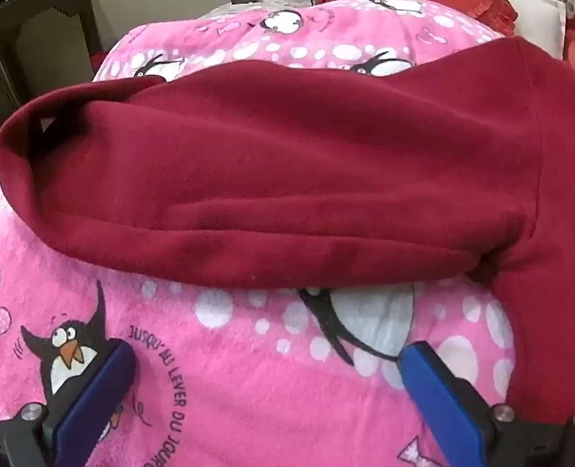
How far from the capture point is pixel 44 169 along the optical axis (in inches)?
4.70

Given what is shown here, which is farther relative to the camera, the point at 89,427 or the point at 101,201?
the point at 101,201

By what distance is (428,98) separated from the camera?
0.150 meters

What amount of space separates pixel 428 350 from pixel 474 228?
47 millimetres

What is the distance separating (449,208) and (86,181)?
145 mm

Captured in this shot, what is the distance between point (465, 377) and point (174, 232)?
114mm

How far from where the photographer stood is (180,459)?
0.074 meters

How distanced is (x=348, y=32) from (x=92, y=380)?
0.244 meters

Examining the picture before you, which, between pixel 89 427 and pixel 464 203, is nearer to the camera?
pixel 89 427

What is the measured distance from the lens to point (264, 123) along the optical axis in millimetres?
142

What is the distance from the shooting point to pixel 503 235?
106 mm

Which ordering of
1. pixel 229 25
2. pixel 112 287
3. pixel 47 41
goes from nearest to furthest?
pixel 112 287 → pixel 229 25 → pixel 47 41

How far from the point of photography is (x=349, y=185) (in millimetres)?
116

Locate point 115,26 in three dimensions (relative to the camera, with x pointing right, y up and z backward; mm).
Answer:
(-773, 983, -1115)

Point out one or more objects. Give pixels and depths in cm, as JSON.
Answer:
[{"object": "pink penguin blanket", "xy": [227, 417], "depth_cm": 8.4}, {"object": "dark red fleece garment", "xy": [307, 175], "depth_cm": 11.7}]

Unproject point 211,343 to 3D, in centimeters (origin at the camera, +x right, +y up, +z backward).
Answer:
(-2.4, -3.5, -9.8)

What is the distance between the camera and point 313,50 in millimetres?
194

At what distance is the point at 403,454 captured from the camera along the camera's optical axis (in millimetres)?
78
